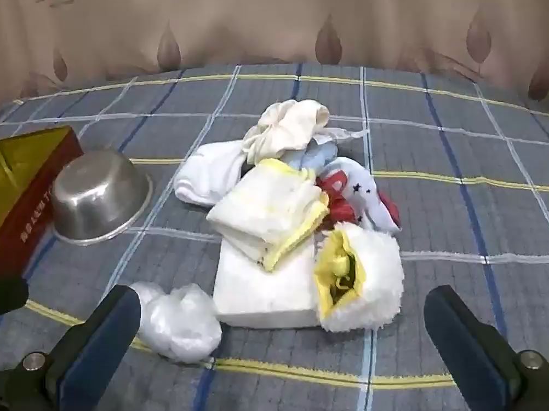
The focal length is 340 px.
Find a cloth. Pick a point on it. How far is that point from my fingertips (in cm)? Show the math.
Where the fingertips would meet: at (285, 283), depth ≈ 12.9 cm
Cloth: at (276, 205), depth ≈ 23.7 cm
Ahead = object depth − fingertip depth = 23.7 − 12.9 = 10.8 cm
Right of the fingertips ≈ -0.5 cm
Down from the fingertips ≈ -2.6 cm
Straight-line distance = √(ahead² + right² + down²) = √(10.8² + (-0.5)² + (-2.6)²) = 11.1 cm
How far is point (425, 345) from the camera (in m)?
0.204
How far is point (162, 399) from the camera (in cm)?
17.9
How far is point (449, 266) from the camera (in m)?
0.255
